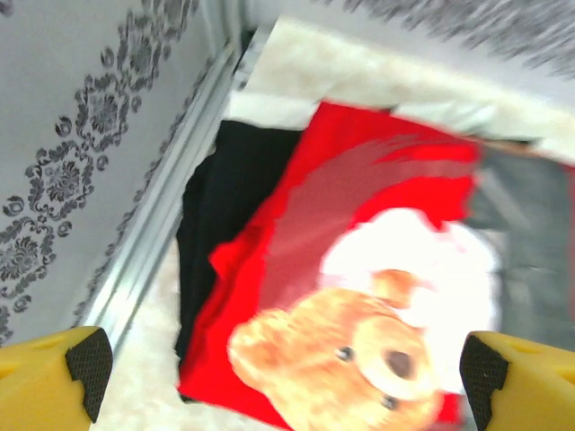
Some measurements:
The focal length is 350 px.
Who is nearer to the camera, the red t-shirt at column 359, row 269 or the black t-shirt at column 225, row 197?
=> The red t-shirt.
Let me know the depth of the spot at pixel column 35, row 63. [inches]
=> 7.6in.
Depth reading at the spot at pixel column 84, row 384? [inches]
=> 3.3in.
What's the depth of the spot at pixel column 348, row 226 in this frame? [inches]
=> 8.5in.
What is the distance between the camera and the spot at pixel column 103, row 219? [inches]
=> 12.0in.
